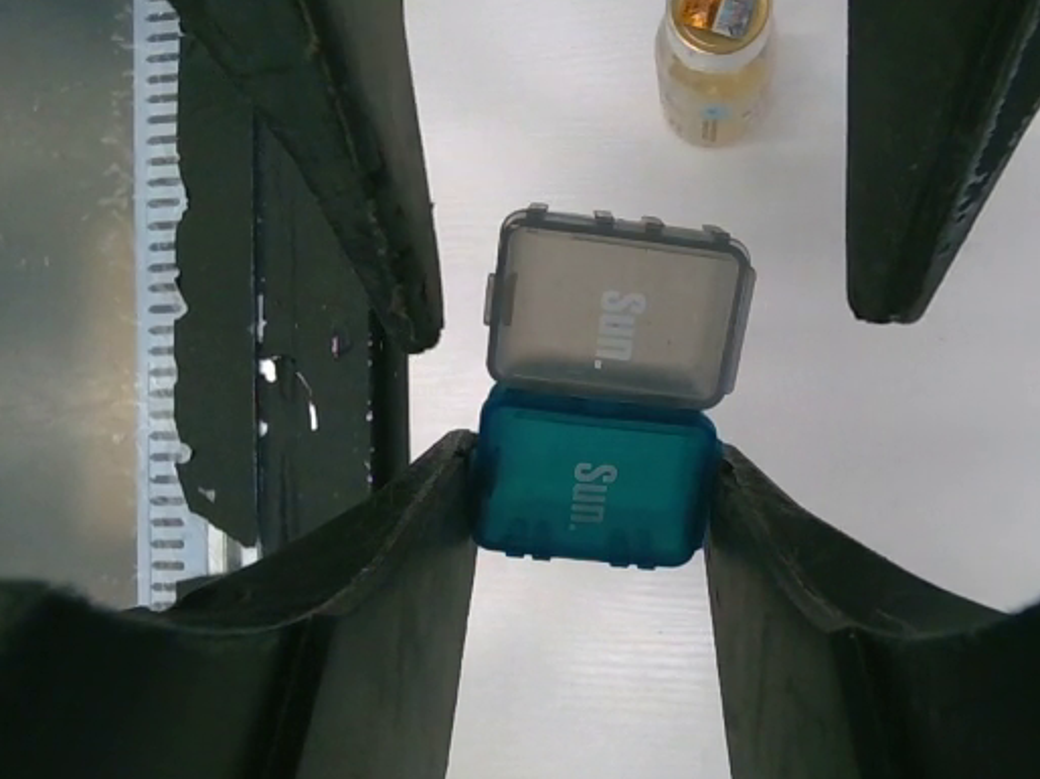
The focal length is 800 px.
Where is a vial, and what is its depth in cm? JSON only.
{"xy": [717, 23], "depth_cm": 28.8}
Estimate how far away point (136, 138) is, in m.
0.41
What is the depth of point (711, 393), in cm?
12.6
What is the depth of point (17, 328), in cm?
41.4
